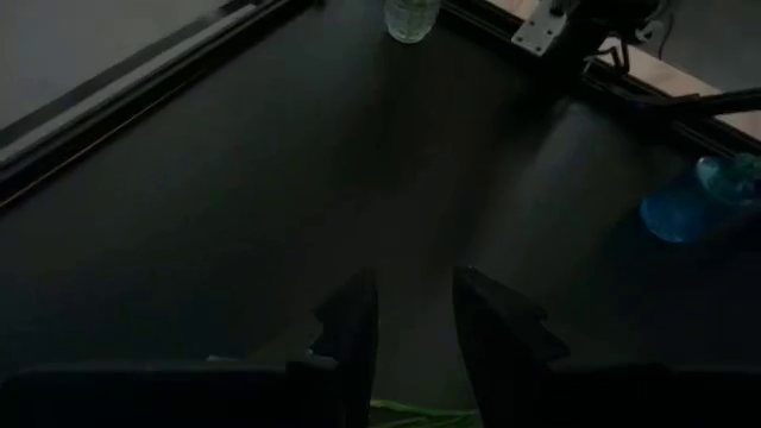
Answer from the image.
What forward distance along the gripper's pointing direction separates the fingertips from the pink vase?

not visible

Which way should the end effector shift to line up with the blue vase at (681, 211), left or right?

right

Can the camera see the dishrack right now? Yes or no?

no

